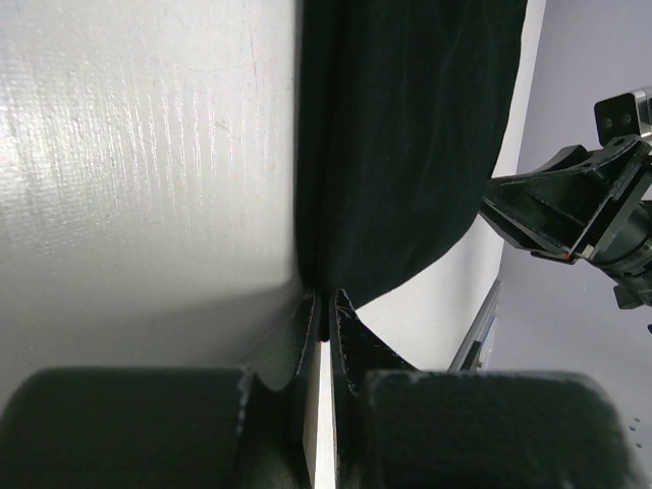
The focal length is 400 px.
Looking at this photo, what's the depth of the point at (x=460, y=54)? Roughly 19.9 cm from the viewpoint.
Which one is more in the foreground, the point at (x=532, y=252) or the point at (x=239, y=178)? the point at (x=239, y=178)
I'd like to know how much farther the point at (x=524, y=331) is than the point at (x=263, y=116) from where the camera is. The gap is 68.2 cm.
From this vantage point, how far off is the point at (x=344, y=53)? The depth is 11.9 cm.
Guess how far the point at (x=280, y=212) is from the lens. Its depth is about 11.5 cm.
